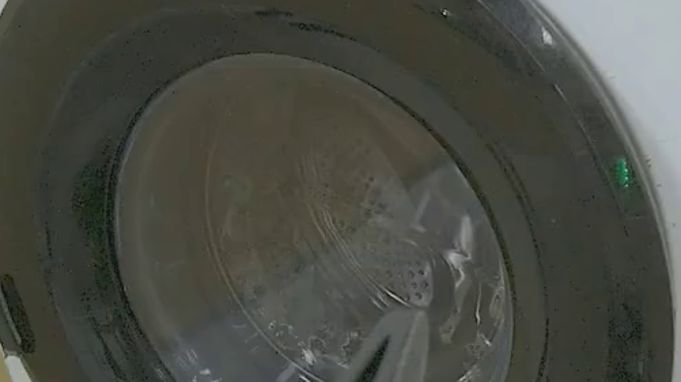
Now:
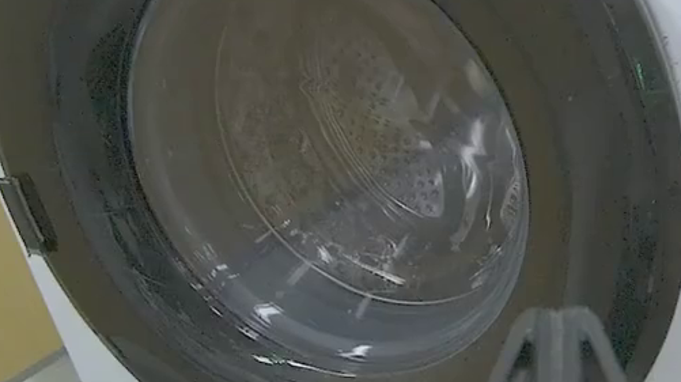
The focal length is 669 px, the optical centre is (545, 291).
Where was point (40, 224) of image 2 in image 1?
[18, 326]
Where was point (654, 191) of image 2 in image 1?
[639, 308]
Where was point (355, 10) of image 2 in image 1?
[345, 123]
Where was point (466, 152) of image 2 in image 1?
[452, 255]
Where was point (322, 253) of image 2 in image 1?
[307, 355]
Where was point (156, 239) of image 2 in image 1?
[137, 341]
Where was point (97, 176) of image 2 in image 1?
[80, 277]
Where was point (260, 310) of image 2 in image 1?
out of view
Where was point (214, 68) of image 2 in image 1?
[203, 174]
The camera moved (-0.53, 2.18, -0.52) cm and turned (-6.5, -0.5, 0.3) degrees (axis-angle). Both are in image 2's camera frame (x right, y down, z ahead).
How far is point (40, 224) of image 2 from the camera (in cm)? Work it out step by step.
Match in image 1: (18, 326)
Lens distortion: too large to triangulate
Depth ≈ 48.6 cm
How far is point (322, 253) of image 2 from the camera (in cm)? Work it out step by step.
Match in image 1: (307, 355)
Lens distortion: small
With the camera's turn undone = (307, 355) rotated by (6.5, 0.5, -0.3) degrees = (315, 280)
Parallax in y = 280 - 253 = 27 px
Pixels from centre = 280 - 291 = -11 px
Depth = (focal length * move down - pixels from centre * move ahead) / parallax = (669 * 2.18 - (-11) * (-0.52)) / 27 = (1458.42 - 5.72) / 27 = 1452.7 / 27 = 53.8 cm
